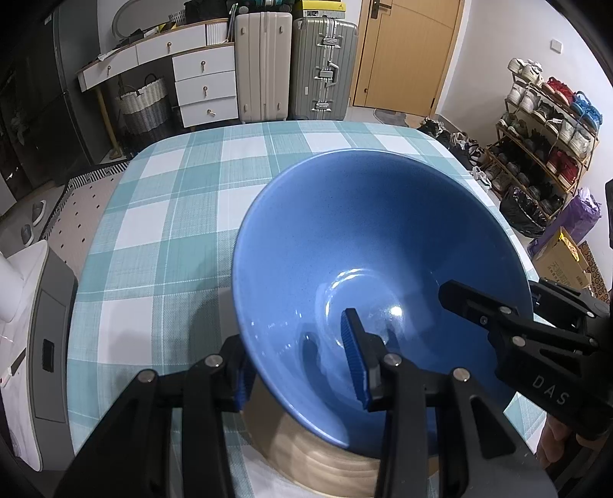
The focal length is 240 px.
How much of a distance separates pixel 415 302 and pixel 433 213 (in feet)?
0.227

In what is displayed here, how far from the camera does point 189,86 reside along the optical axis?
93.2cm

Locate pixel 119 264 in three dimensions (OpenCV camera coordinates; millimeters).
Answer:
(-224, 13, 220)

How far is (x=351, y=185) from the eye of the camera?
15.0cm

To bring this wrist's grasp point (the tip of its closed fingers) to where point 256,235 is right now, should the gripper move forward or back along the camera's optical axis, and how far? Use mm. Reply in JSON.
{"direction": "back", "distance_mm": 28}

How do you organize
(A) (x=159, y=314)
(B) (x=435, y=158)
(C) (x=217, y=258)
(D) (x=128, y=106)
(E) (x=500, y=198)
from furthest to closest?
(E) (x=500, y=198)
(D) (x=128, y=106)
(B) (x=435, y=158)
(C) (x=217, y=258)
(A) (x=159, y=314)

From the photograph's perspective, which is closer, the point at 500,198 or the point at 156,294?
the point at 156,294

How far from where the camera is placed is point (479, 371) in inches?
4.01

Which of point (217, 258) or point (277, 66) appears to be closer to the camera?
point (217, 258)

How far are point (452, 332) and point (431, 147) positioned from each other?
1.488 ft

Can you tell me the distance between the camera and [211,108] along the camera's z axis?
109.5 centimetres

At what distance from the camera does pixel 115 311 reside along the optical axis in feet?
0.615

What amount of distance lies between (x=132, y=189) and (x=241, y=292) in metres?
0.359

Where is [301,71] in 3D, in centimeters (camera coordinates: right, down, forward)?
(-1.5, -99.4, 99.7)

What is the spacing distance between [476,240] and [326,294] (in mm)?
117

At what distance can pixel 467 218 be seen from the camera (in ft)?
0.453

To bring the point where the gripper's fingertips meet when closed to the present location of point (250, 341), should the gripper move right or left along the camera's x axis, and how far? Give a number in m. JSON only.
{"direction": "left", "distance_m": 0.017}

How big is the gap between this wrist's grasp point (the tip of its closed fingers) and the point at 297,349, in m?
0.020

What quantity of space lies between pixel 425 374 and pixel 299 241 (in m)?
0.098

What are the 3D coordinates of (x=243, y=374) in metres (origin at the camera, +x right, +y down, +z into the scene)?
(-0.022, 0.043, 0.073)

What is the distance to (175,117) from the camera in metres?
1.161

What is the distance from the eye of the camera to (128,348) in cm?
16.8

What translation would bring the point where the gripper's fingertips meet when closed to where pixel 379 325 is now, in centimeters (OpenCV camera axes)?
(5.6, 1.8, 3.0)

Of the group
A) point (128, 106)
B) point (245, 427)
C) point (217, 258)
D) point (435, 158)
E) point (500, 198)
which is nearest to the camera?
point (245, 427)

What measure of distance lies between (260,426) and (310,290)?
0.117m

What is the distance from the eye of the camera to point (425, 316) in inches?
6.24

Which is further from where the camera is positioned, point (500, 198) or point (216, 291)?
point (500, 198)
